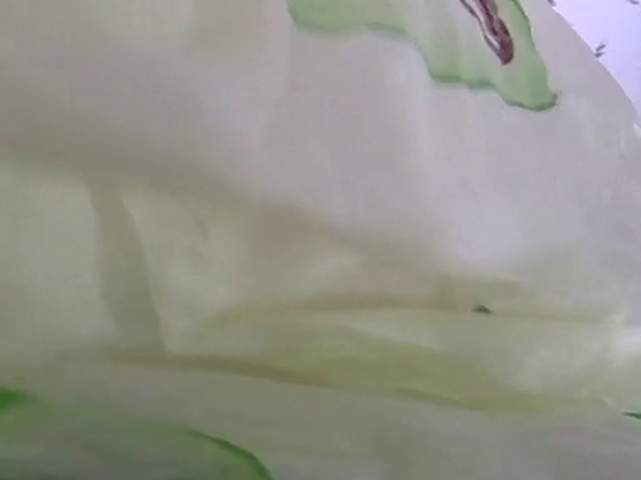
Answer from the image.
Prompt: Depth reading at the surface at (158, 205), in mm? Roughly is fine. Tell me briefly.
Response: That's 147 millimetres.

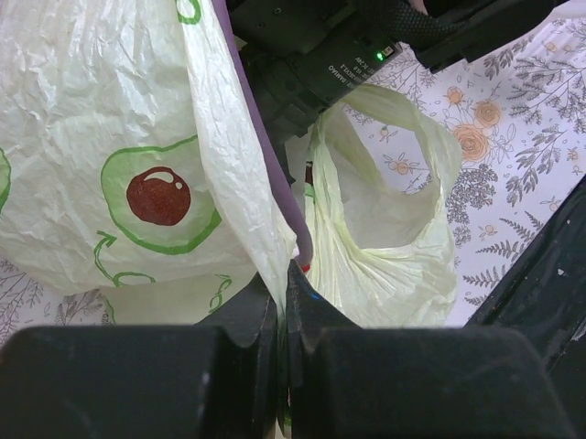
Prompt: Depth reading at the surface at (555, 268), in mm? Roughly is fine. Tell me briefly.
Response: That's 343 millimetres.

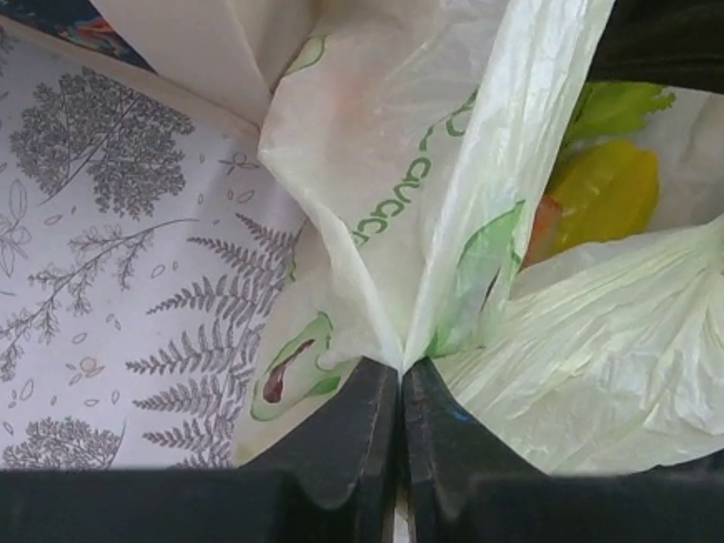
Prompt: Depth reading at the surface at (39, 139), in mm? Roughly is fine. Tell me briefly.
Response: That's 349 millimetres.

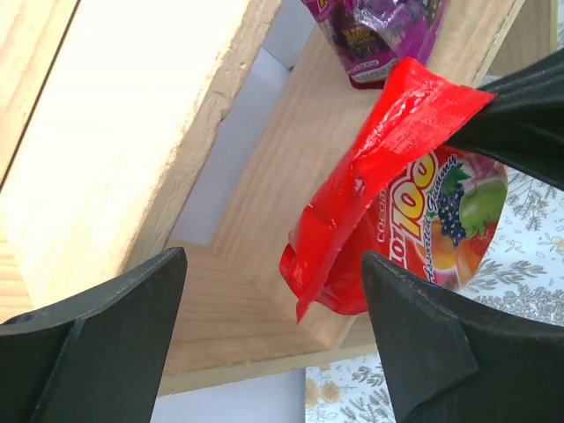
Prompt: Depth reading at the surface at (70, 293), in mm? Roughly is fine. Tell me briefly.
Response: That's 147 millimetres.

